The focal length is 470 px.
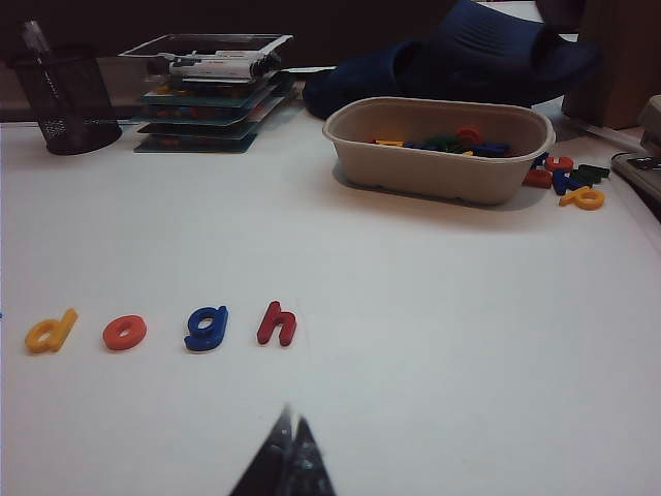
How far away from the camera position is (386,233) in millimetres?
366

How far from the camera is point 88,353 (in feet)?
0.93

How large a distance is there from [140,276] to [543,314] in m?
0.27

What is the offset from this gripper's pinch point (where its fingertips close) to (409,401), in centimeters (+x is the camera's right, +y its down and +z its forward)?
(4.6, 4.2, 14.5)

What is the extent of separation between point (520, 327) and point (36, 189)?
0.46 metres

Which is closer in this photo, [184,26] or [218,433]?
[218,433]

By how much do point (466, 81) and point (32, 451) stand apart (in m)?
0.43

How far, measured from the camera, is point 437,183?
0.39 metres

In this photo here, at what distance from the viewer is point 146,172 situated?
480mm

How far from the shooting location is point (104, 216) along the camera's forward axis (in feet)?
1.36

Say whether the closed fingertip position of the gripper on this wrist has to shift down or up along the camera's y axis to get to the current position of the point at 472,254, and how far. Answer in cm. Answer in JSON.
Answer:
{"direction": "up", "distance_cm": 3.1}

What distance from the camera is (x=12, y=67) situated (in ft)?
1.58

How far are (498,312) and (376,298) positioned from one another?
7.5 cm

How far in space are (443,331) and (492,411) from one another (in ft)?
0.19

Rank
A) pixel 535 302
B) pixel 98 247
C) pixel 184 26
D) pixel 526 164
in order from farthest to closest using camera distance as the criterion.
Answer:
1. pixel 184 26
2. pixel 98 247
3. pixel 526 164
4. pixel 535 302

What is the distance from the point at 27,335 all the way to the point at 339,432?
0.21 meters

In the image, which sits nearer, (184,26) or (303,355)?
(303,355)

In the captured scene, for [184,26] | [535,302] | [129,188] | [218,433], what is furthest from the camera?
[184,26]

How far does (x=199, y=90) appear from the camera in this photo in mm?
529

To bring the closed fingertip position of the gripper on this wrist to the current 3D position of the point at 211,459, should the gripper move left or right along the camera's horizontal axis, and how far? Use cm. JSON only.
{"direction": "left", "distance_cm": 5.0}

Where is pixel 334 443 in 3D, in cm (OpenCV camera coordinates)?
(-0.1, 9.4, 22.4)

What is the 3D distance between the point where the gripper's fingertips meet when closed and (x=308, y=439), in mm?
142

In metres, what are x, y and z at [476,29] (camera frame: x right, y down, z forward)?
(0.134, -0.207, 0.451)

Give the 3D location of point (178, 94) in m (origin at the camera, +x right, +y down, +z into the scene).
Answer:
(-0.178, -0.171, 0.532)

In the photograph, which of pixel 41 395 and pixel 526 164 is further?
pixel 526 164

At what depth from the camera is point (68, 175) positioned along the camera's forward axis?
1.600 ft

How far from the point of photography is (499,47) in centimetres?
43.9
